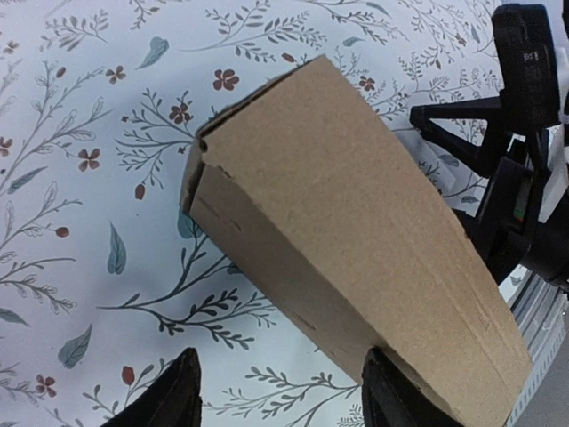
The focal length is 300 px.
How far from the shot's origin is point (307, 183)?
0.256ft

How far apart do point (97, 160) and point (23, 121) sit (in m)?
0.06

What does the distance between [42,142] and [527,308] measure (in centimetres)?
44.7

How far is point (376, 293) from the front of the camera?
8.0 centimetres

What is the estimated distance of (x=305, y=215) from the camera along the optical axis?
0.250ft

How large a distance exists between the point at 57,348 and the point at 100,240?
0.07 metres

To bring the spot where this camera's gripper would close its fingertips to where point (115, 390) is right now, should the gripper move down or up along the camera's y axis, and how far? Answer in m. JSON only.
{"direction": "down", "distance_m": 0.047}

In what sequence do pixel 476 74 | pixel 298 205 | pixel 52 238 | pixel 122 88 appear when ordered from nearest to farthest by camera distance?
pixel 298 205
pixel 52 238
pixel 122 88
pixel 476 74

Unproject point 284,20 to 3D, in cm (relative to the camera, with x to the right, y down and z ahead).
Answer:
(0.2, -13.8, 19.3)

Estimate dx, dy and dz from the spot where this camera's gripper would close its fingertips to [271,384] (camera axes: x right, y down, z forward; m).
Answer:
(-0.006, 0.049, 0.064)

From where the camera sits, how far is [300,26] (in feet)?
0.64

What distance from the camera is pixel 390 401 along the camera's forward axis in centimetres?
6.7

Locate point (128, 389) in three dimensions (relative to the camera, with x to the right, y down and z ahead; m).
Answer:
(-0.084, 0.099, 0.132)

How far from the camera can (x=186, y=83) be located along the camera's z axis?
6.49 inches

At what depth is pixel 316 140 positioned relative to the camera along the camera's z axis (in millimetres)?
81

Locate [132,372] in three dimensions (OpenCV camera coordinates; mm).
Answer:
(-81, 88, 134)

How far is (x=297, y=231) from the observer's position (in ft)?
0.25

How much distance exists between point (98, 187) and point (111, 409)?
0.411ft

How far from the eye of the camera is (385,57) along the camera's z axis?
0.22 meters

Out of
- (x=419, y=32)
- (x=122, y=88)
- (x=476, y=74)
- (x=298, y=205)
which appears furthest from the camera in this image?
(x=476, y=74)

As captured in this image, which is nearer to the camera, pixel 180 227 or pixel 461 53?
pixel 180 227

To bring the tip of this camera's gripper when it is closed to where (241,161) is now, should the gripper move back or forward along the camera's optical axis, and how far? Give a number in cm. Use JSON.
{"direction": "back", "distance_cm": 2.1}

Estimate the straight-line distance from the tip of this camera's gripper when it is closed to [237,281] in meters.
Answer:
0.07

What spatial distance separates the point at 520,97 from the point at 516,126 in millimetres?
14

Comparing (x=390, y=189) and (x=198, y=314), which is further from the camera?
(x=198, y=314)

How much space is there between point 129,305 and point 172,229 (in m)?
0.05

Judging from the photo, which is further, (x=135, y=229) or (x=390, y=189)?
(x=135, y=229)
